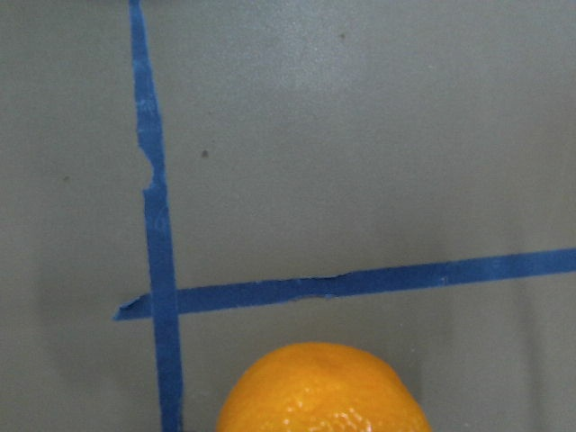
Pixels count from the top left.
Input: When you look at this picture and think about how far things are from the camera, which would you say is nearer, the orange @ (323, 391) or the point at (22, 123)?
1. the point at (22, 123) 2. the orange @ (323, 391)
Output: 2
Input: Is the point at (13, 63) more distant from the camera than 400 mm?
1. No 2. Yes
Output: 1
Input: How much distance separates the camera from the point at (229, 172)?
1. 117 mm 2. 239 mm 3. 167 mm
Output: 3
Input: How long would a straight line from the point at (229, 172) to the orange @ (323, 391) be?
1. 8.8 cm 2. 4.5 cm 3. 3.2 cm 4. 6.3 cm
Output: 1
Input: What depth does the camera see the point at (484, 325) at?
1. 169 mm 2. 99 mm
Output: 1
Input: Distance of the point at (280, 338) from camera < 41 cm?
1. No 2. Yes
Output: 2
